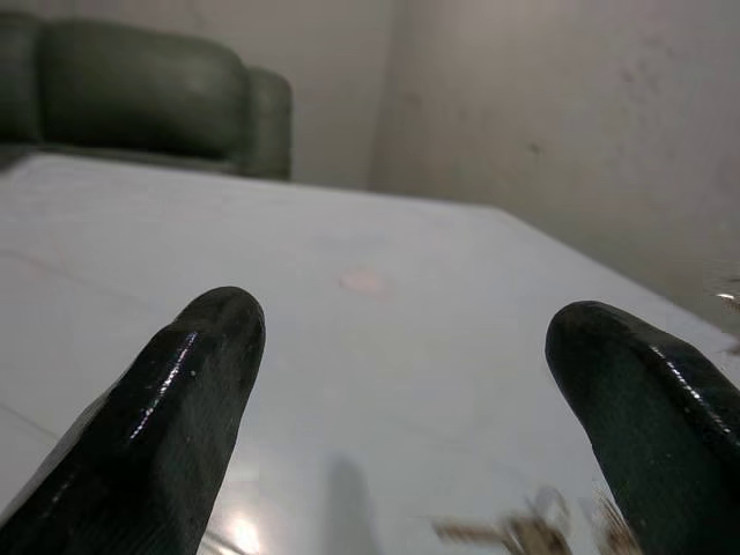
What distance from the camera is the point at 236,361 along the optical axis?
3.33 inches

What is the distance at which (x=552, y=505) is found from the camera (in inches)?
9.07

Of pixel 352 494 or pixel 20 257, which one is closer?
pixel 352 494

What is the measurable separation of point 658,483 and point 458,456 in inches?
7.82

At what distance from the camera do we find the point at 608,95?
84.0 cm

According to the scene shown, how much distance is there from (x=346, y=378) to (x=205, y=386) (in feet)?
0.785

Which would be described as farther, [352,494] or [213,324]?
[352,494]

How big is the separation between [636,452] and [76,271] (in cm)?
41.1

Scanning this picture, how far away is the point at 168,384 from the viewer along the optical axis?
0.210ft

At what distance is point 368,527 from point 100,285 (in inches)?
11.01

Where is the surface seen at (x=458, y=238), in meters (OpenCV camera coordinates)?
(0.130, -0.053, 0.743)

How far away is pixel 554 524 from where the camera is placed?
0.219m

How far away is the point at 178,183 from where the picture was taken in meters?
0.868

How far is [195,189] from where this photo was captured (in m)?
0.849

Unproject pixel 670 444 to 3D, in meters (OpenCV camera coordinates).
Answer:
(0.042, 0.025, 0.066)

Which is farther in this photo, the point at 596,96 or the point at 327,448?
the point at 596,96

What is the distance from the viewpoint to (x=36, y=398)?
0.236m

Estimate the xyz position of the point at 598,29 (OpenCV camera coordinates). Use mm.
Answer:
(407, -445, 851)

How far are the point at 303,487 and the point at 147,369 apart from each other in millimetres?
174

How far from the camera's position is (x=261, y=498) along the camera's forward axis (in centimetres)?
20.6

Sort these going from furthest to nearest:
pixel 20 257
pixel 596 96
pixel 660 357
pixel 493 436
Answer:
pixel 596 96 → pixel 20 257 → pixel 493 436 → pixel 660 357

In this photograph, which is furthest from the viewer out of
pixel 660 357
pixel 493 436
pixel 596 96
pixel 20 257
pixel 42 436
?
pixel 596 96
